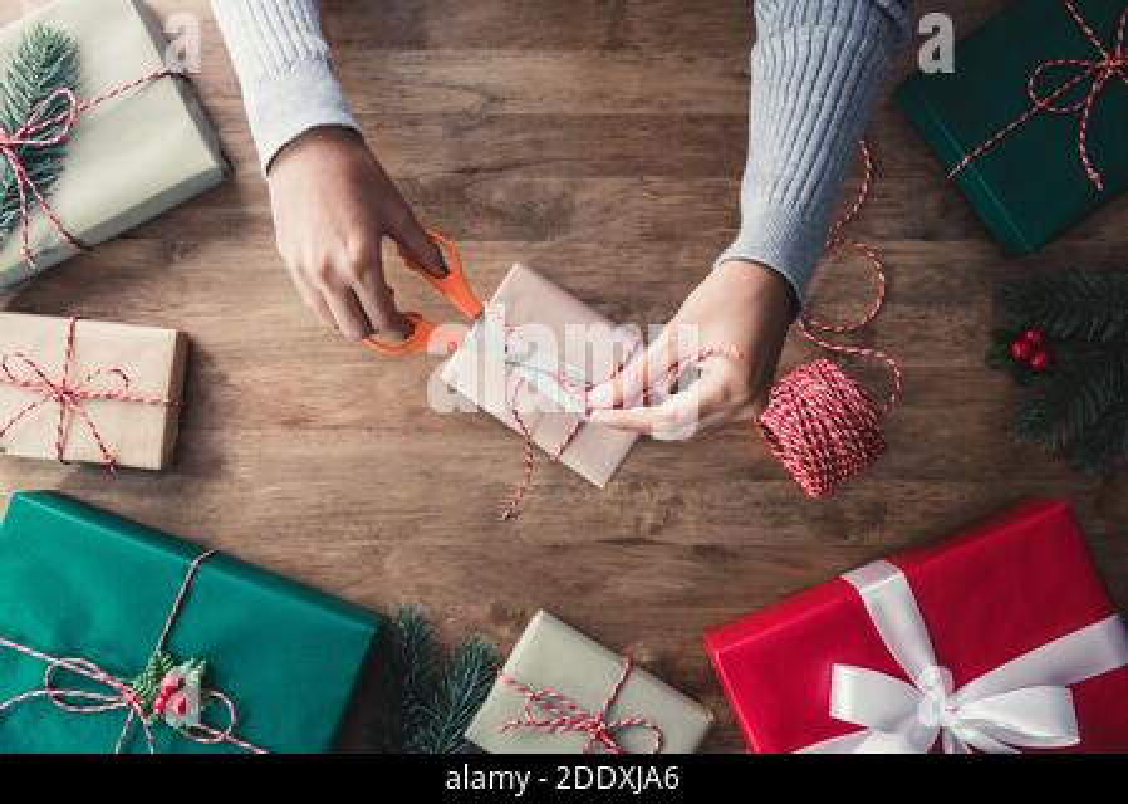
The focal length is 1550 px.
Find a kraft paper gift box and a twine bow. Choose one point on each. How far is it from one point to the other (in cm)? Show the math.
Kraft paper gift box: pixel (581, 699), depth ≈ 112.7 cm
Twine bow: pixel (579, 717), depth ≈ 112.4 cm
Difference in the image plane ≈ 1.2 cm
Depth difference = 112.7 - 112.4 = 0.3 cm
Total distance = √(difference in the image plane² + depth difference²) = √(1.2² + 0.3²) = 1.2 cm
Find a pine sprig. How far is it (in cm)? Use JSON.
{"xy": [435, 687], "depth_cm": 114.1}
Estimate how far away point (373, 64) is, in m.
1.173
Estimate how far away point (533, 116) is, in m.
1.175
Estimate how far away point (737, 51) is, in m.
1.174
